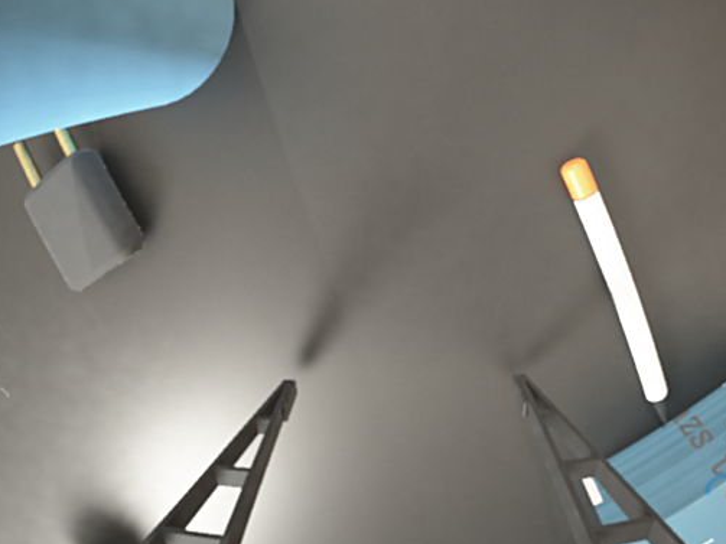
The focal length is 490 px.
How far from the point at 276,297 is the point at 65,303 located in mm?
83

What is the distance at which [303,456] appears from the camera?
16.8 cm

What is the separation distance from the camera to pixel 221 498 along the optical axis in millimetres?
179

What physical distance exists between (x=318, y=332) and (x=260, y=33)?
0.298ft

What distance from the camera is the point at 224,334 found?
0.155m

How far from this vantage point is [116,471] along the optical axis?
181mm

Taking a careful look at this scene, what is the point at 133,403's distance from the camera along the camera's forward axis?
0.168 m

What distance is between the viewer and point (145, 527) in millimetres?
192

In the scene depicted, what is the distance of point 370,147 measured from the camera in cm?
13.3

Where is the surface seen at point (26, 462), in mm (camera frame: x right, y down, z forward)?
(-165, 94, 189)

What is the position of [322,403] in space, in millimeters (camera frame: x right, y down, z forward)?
(-14, 44, 160)

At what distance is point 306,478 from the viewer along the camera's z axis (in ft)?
0.561
